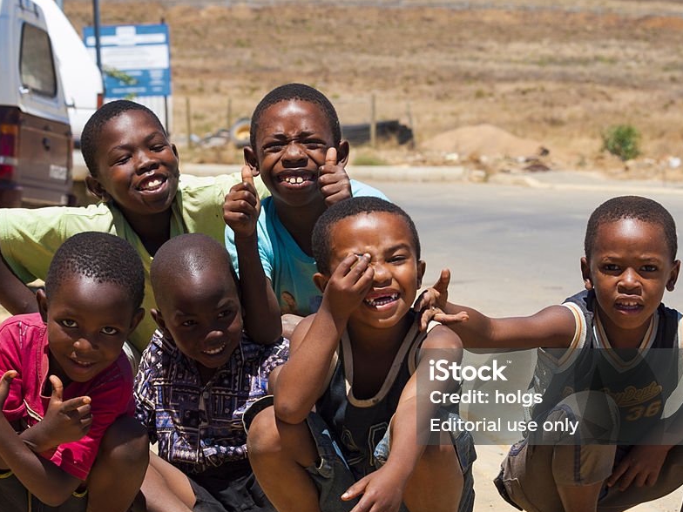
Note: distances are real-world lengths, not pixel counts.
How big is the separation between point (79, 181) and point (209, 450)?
1026cm

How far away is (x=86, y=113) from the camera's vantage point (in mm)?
13036

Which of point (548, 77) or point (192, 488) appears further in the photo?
point (548, 77)

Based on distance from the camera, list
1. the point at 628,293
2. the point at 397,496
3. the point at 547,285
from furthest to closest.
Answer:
the point at 547,285
the point at 628,293
the point at 397,496

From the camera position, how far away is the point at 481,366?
3705 millimetres

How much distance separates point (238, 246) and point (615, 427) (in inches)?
52.1

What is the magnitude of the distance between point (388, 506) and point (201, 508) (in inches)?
43.7

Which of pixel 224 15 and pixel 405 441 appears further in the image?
pixel 224 15

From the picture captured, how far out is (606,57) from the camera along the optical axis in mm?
62452

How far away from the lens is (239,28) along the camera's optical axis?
6832cm

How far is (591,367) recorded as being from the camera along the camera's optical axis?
146 inches

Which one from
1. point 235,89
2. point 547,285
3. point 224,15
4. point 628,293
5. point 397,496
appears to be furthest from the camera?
point 224,15

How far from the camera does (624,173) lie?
83.7ft

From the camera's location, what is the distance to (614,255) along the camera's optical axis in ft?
11.9

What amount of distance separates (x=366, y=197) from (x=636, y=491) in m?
1.32

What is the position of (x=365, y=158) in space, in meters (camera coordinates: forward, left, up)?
(27.66, -0.54, 2.18)

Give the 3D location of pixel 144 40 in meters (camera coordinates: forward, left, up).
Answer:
(20.54, 3.29, 3.60)

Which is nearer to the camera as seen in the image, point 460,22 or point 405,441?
point 405,441

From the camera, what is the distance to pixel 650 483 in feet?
12.3

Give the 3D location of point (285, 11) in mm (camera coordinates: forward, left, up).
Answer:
(72075, 3288, 14284)

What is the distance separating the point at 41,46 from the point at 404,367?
8.17m

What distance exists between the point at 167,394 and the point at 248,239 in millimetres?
564

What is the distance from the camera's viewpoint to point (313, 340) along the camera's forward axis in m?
3.13
